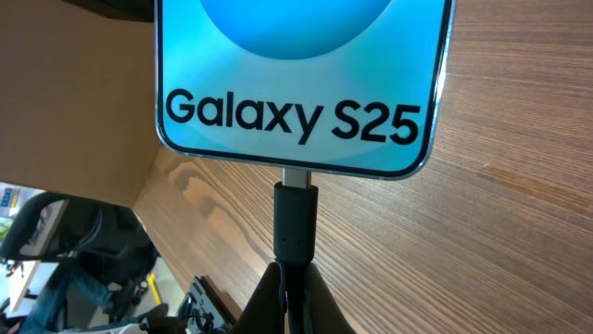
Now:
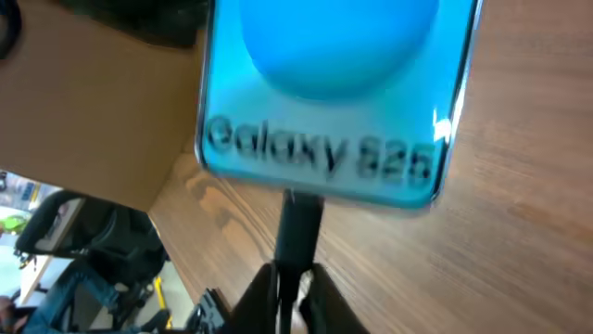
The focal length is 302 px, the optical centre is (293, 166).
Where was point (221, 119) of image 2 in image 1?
moved
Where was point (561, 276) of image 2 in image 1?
[527, 231]
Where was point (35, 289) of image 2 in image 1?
[25, 295]
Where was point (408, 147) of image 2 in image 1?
moved
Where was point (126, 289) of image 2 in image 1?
[120, 288]
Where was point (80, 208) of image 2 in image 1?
[63, 210]
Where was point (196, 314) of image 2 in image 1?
[187, 302]
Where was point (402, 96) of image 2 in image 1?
moved
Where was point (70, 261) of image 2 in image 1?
[59, 264]
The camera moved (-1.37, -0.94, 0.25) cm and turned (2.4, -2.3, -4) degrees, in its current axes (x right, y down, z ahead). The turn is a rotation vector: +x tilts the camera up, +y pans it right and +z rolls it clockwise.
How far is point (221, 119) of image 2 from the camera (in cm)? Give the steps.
Match in image 1: it moved, so can't triangulate
Estimated depth ≈ 8.9 cm
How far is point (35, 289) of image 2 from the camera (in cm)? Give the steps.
Match in image 1: (25, 295)
Lens distortion: small
Without the rotation = (25, 295) rotated by (-2.4, 2.3, 4) degrees = (33, 287)
Disparity in x = 33 − 35 = -2 px, too small to triangulate
Estimated depth ≈ 173.9 cm
